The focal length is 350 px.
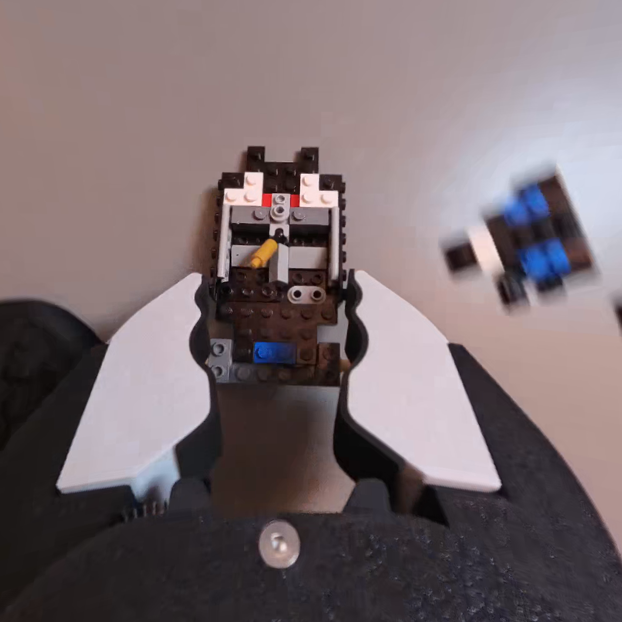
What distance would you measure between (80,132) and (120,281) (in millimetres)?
73

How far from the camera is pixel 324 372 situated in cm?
13.6

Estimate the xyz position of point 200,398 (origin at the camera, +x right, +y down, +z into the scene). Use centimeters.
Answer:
(-2.4, 1.9, 7.5)

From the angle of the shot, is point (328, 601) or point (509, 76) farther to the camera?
point (509, 76)

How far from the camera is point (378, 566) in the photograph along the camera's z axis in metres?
0.050

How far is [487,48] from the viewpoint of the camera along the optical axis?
16.0cm

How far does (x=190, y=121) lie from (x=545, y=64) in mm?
161

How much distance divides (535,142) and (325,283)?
0.115 metres

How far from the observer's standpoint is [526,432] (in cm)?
7.5

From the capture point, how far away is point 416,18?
0.158 metres

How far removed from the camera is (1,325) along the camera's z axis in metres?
0.138

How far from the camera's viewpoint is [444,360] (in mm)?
91

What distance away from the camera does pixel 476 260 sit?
162mm

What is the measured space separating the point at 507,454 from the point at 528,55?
178 millimetres

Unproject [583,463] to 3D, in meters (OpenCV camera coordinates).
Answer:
(0.120, 0.068, 0.172)

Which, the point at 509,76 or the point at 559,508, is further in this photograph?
the point at 509,76

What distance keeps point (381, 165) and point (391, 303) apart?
82mm

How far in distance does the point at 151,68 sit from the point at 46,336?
0.131m

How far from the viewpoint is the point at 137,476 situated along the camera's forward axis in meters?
0.060

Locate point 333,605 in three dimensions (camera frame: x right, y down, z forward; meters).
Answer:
(0.002, 0.037, 0.046)
